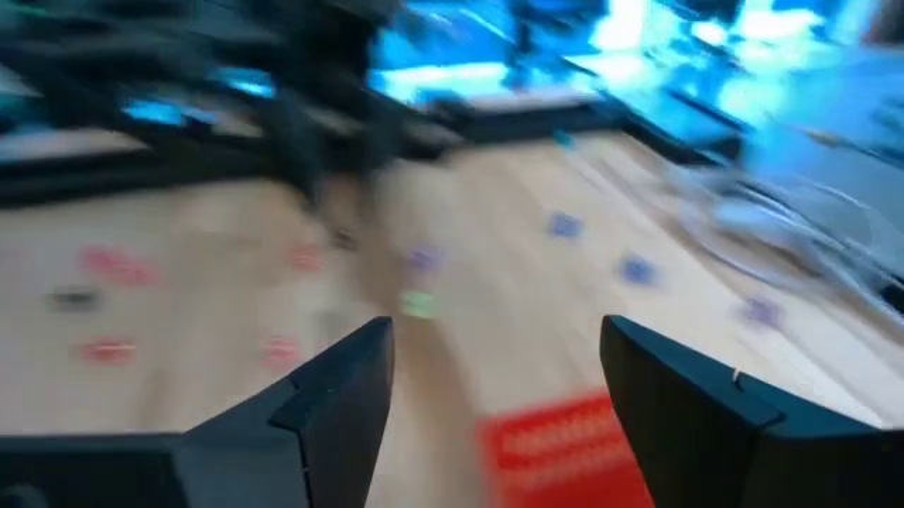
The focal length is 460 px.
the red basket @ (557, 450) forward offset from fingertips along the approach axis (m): 0.074
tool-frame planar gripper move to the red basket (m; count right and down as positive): [0.035, 0.108]
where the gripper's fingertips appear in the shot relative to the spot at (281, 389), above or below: above
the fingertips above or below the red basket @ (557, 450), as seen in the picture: above
